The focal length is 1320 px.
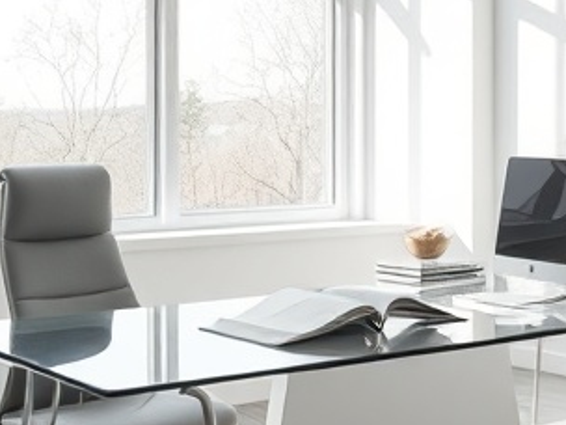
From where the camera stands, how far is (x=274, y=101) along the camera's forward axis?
21.3 feet

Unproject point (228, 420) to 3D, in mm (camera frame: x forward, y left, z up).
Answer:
(3317, 139, -524)

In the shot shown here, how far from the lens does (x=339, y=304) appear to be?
290 cm

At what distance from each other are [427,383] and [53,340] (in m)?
0.94

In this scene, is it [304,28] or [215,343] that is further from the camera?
[304,28]

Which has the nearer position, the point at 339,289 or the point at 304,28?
the point at 339,289

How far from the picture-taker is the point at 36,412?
10.6ft

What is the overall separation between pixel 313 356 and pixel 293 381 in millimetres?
291

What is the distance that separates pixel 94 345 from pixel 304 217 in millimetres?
3784

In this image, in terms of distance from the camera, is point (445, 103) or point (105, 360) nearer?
point (105, 360)

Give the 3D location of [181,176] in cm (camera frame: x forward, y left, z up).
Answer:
(608, 47, 17)

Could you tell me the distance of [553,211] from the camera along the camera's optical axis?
13.1 feet

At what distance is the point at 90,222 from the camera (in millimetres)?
3838

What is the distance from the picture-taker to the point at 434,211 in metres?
6.52

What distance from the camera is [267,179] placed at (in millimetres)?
6442

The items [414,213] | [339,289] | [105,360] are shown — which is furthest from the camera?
[414,213]

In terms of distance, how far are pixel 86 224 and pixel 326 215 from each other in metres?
2.92

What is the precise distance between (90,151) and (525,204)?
2316 millimetres

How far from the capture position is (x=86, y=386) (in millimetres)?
2336

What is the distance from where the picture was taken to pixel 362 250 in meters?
6.40

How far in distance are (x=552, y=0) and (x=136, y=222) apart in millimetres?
2184

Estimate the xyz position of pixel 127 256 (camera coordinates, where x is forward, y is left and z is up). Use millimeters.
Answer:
(5457, 645, -182)

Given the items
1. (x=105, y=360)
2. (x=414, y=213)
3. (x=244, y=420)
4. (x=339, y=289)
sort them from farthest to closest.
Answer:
(x=414, y=213)
(x=244, y=420)
(x=339, y=289)
(x=105, y=360)
